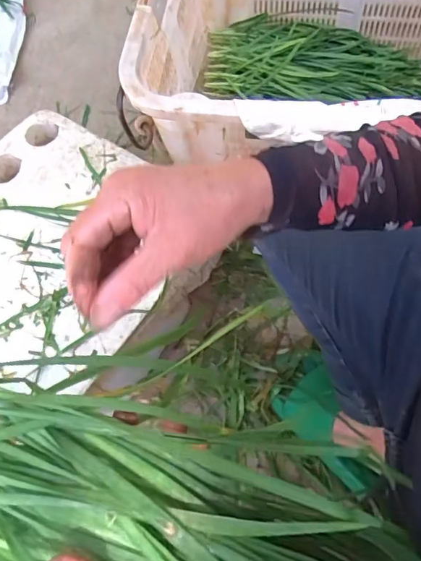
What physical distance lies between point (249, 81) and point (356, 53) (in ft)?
0.860

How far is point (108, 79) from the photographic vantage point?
0.999m

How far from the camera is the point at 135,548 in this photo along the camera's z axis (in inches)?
12.39

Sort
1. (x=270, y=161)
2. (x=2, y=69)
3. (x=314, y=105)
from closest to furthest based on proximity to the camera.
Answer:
1. (x=270, y=161)
2. (x=314, y=105)
3. (x=2, y=69)

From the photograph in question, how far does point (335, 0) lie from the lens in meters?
0.839

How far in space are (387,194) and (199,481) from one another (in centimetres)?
23.1

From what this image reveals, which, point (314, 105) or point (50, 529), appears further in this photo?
point (314, 105)

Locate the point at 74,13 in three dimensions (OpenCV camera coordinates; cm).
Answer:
(-33.2, -65.1, 105.8)

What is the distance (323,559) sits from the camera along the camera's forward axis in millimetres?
319

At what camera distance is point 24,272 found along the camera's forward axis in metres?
0.639

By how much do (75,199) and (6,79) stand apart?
0.518 meters

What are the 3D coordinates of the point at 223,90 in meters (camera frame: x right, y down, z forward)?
(0.026, -0.363, 0.842)

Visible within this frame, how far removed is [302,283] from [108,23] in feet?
2.860

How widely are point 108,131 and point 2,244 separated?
0.400 m

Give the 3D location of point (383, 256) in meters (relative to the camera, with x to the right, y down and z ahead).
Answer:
(0.180, -0.028, 0.484)

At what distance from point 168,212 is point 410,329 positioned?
288 millimetres

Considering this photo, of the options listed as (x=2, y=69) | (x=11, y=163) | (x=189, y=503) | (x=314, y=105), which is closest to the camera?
(x=189, y=503)

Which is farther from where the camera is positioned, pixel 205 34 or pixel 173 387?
pixel 205 34

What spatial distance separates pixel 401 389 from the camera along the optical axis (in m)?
0.432

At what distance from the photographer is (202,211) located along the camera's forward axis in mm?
265

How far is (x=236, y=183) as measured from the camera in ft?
0.905

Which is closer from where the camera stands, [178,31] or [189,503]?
[189,503]

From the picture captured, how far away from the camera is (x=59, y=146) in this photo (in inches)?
27.98
